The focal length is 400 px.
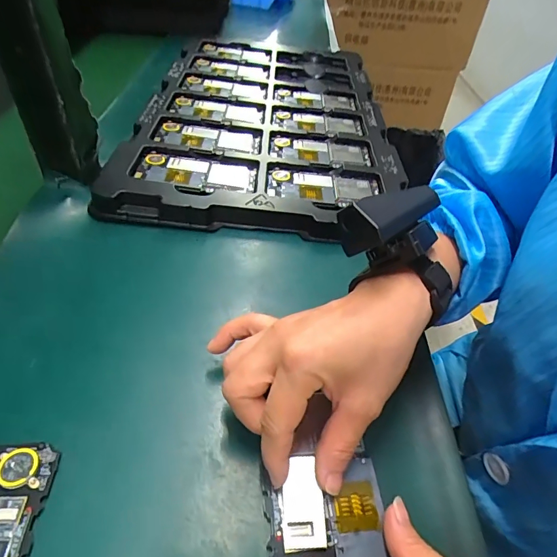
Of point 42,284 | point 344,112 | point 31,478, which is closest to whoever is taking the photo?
point 31,478

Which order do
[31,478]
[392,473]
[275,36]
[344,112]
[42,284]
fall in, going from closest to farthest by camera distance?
[31,478], [392,473], [42,284], [344,112], [275,36]

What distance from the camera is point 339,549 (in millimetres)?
209

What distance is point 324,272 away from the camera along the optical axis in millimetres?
363

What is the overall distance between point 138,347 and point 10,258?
0.408 ft

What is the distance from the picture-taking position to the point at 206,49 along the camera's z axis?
0.74 metres

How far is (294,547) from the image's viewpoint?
208mm

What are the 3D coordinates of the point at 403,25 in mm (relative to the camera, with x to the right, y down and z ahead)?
(451, -910, 1432)

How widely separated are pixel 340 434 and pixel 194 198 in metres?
0.26

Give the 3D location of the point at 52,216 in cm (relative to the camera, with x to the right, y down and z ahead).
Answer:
(-20.6, -5.7, 36.4)

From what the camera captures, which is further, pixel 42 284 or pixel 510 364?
pixel 42 284

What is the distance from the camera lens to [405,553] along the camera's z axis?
198 mm

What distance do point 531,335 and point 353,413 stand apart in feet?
0.34

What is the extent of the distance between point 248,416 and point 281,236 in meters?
0.21

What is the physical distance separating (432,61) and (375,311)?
1.63 m

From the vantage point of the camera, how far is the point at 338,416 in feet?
0.72

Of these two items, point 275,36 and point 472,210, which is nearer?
point 472,210

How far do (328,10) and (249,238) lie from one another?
4.453 feet

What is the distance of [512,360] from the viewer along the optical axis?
230 mm

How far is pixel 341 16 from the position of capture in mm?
1399

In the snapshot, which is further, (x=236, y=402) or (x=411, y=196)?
(x=411, y=196)

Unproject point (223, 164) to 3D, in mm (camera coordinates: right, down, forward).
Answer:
(-63, -131, 456)

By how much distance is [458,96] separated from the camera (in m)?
1.61
